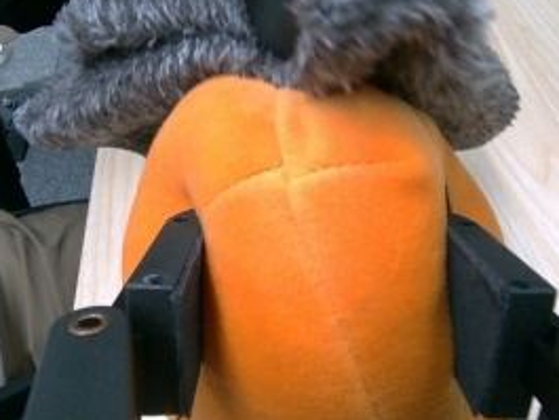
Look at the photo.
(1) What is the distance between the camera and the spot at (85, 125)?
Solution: 130 mm
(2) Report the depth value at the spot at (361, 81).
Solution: 84 mm
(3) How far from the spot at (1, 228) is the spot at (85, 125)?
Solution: 259 mm
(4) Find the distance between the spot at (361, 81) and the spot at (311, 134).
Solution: 15 mm
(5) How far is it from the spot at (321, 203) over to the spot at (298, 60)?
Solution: 25 mm
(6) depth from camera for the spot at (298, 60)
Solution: 78 mm
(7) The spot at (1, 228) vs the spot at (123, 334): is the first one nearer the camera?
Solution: No
